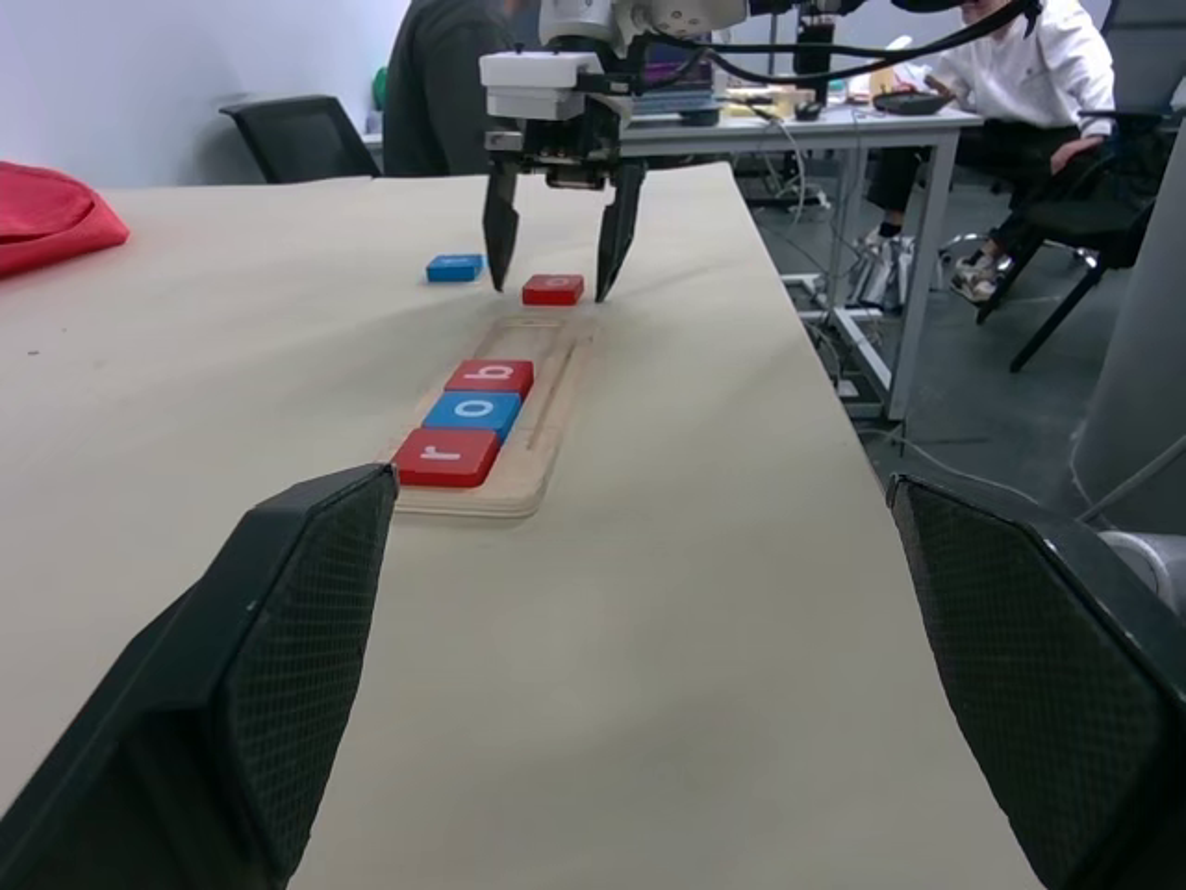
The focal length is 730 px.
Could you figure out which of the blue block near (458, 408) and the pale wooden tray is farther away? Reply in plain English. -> Between the blue block near (458, 408) and the pale wooden tray, the one lying at greater depth is the pale wooden tray.
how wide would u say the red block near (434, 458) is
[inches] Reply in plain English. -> Side to side, the width of the red block near (434, 458) is about 1.2 inches.
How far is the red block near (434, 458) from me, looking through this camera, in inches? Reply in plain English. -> Measured from the camera, the red block near (434, 458) is 8.8 inches away.
